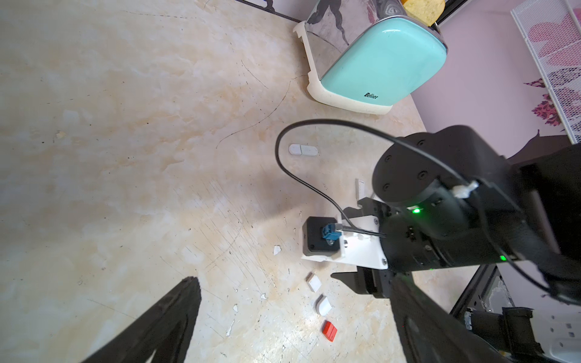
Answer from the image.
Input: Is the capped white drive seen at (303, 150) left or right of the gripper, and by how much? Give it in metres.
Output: 0.020 metres to the right.
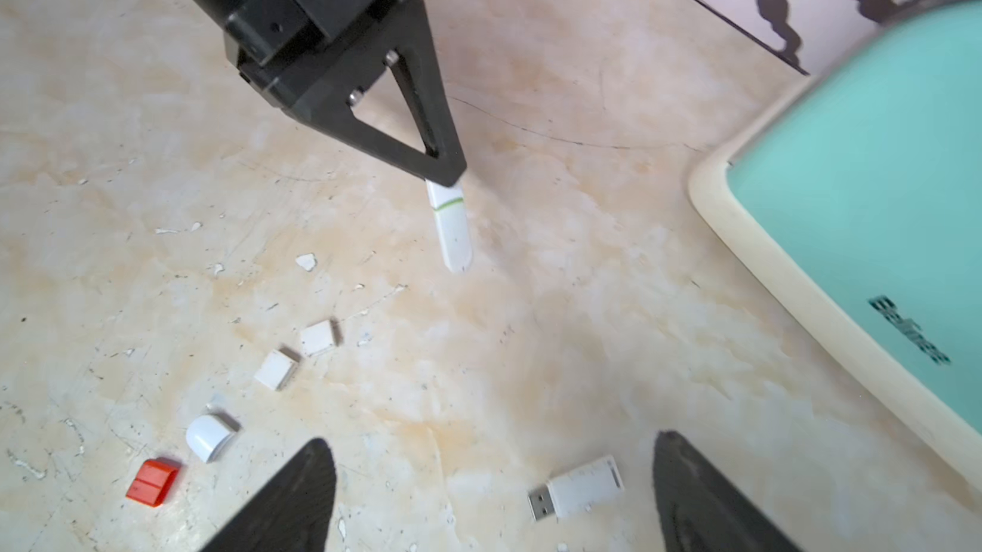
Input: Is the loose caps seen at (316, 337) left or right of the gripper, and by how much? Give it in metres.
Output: 0.109 metres to the left.
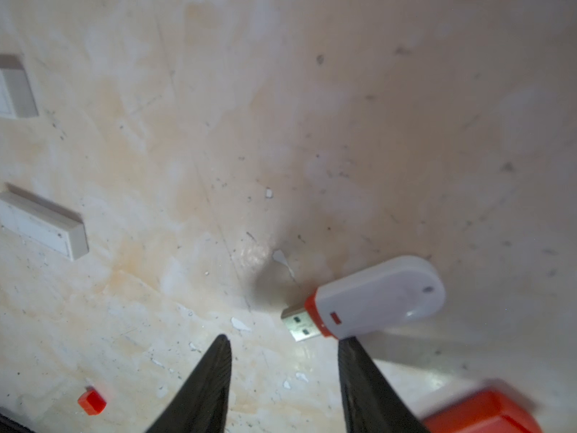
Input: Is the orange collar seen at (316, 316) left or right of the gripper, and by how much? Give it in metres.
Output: 0.012 metres to the right.
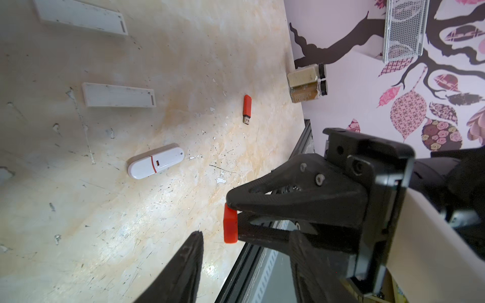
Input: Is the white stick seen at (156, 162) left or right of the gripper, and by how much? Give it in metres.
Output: 0.092 metres to the left.
